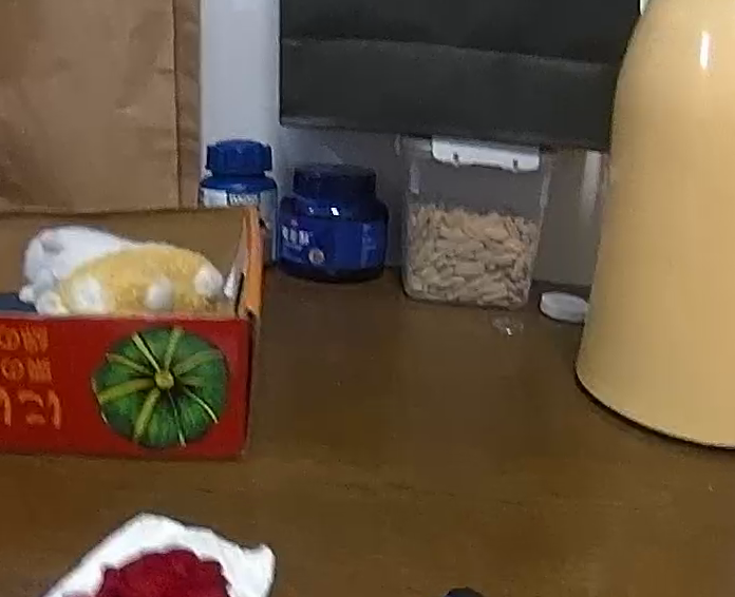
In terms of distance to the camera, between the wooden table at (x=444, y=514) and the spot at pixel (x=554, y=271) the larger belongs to the spot at pixel (x=554, y=271).
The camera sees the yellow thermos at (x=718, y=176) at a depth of 36.9cm.
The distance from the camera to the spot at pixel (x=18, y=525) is 27.7cm.
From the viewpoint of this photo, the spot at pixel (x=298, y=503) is 31.7cm away.
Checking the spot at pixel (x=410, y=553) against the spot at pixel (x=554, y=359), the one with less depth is the spot at pixel (x=410, y=553).
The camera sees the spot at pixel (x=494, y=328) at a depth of 54.3cm.
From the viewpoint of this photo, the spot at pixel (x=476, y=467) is 36.1cm away.
